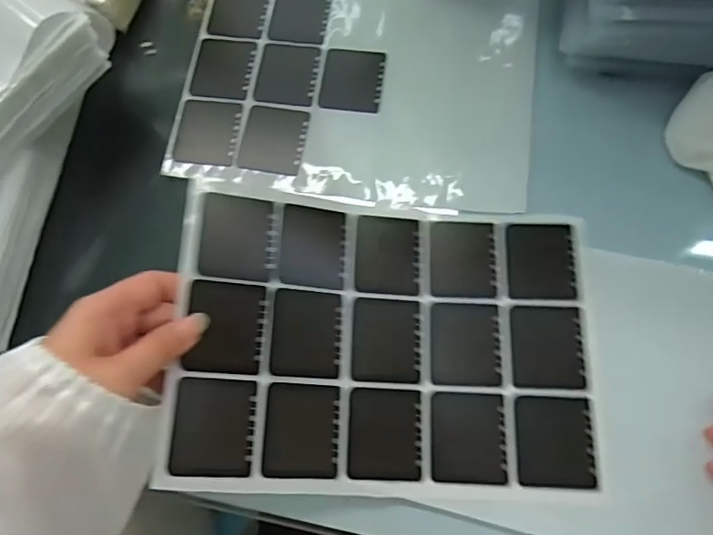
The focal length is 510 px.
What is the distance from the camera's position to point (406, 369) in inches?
13.31

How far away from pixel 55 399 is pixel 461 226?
27.1cm

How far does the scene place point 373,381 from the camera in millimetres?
333

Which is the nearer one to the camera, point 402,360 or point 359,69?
point 402,360

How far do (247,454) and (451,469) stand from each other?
12.7cm

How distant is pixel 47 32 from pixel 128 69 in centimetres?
13.0

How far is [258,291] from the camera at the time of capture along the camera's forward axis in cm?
32.1

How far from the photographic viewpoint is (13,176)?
33.9cm

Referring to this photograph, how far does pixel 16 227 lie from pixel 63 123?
85 millimetres

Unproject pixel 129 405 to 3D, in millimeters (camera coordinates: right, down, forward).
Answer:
(-115, 70, 255)

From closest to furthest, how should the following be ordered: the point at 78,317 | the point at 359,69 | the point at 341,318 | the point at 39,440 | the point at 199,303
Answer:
1. the point at 39,440
2. the point at 78,317
3. the point at 199,303
4. the point at 341,318
5. the point at 359,69

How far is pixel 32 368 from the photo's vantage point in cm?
23.5

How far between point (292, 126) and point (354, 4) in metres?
0.12

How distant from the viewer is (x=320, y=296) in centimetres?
33.7

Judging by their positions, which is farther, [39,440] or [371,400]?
[371,400]

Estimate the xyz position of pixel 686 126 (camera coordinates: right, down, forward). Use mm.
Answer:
(230, -99, 370)

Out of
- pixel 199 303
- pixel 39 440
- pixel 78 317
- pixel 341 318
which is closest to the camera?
pixel 39 440

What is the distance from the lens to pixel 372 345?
0.34 metres

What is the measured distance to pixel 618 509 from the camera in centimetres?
31.1

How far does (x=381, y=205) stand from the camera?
369 mm

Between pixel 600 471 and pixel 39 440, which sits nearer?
pixel 39 440

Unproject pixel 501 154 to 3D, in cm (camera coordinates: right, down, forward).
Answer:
(10.9, -8.5, 39.1)

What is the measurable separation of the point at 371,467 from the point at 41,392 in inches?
7.49
